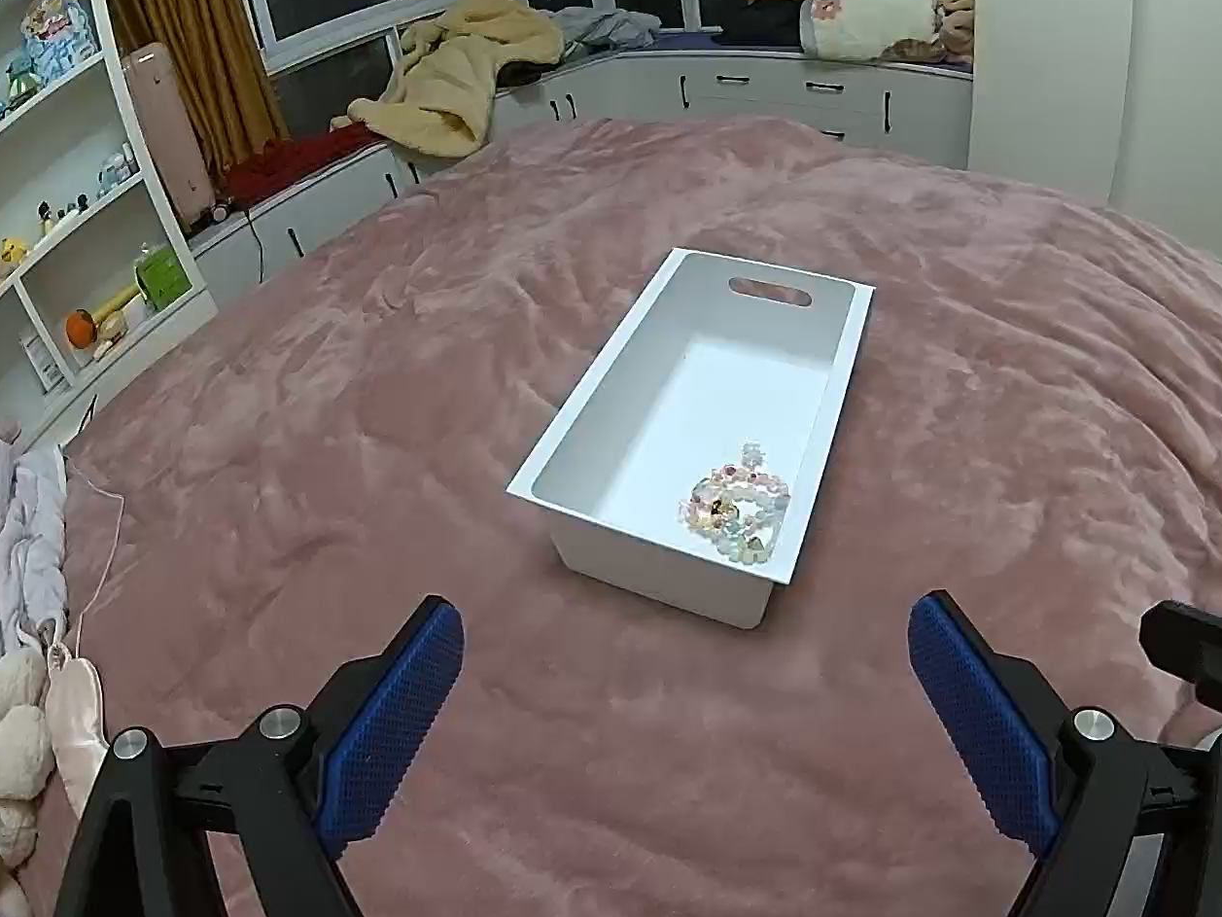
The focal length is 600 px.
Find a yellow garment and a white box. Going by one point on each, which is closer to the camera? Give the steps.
Yellow garment: pixel (434, 107), depth ≈ 154.4 cm
White box: pixel (704, 367), depth ≈ 57.0 cm
Compare the depths: 57.0 < 154.4
Closer: white box
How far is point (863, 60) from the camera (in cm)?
150.5
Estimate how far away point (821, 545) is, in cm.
42.6
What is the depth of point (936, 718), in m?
0.320
